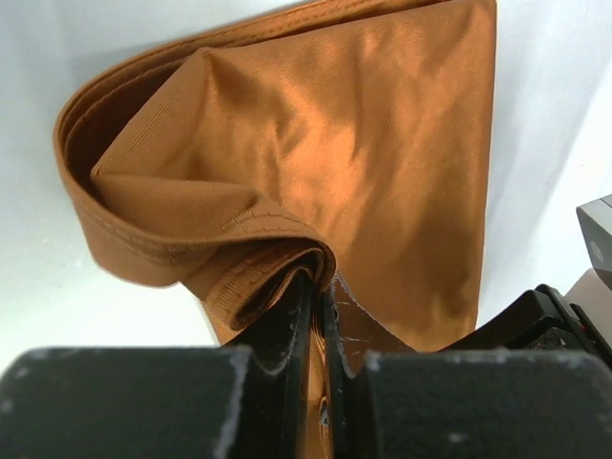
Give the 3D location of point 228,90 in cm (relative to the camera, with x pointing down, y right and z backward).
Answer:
(-5.2, -2.9, -15.2)

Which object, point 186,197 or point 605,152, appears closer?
point 186,197

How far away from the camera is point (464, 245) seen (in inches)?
10.02

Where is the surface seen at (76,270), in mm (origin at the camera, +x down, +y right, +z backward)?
(15, -84, -152)

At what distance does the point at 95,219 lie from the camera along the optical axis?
0.408 ft

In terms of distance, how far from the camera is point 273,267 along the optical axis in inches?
4.54

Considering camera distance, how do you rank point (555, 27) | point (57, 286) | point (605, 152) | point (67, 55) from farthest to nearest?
point (605, 152)
point (555, 27)
point (57, 286)
point (67, 55)

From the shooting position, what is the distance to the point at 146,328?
17.7cm

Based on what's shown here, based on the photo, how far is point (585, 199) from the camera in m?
0.33

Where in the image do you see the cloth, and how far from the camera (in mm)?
[350, 151], 194 mm

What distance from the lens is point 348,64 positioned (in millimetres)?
172

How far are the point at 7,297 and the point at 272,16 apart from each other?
0.445 ft

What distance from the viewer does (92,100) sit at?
0.13 m

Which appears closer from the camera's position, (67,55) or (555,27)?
(67,55)

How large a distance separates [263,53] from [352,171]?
71 millimetres

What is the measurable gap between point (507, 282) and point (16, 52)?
0.34 metres

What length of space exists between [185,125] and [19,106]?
0.05 meters

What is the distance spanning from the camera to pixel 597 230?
0.551ft
